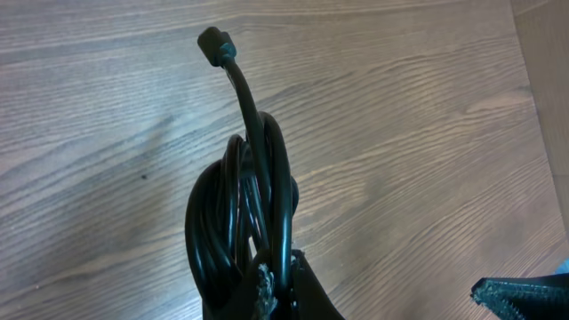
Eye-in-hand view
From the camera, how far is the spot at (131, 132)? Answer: 30.9 centimetres
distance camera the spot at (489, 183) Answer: 57.6 centimetres
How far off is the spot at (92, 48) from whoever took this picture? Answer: 29.8 centimetres
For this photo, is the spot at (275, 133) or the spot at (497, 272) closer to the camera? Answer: The spot at (275, 133)
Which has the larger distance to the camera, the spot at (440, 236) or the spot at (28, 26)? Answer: The spot at (440, 236)
